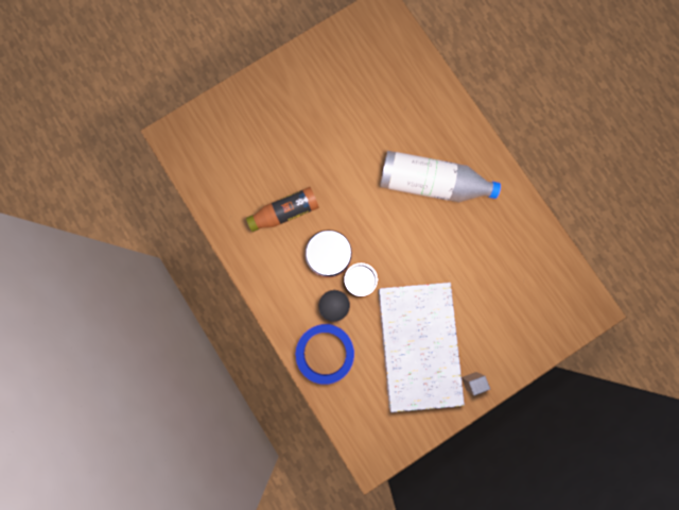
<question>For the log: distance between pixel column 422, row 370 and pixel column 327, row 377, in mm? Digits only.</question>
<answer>168</answer>
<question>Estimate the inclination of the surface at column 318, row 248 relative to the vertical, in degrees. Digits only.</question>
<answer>90</answer>
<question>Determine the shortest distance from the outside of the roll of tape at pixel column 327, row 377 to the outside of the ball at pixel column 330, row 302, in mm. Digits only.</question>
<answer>7</answer>
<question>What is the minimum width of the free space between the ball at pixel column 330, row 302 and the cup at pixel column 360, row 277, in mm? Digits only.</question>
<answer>10</answer>
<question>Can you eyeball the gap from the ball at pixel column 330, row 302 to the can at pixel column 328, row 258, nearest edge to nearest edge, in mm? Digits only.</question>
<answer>24</answer>
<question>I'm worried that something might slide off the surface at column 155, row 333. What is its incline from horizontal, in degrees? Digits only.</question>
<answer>90</answer>
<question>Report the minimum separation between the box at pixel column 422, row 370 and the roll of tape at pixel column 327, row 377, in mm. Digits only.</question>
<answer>54</answer>
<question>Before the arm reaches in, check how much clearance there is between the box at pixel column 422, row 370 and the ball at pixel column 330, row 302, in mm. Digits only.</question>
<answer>55</answer>
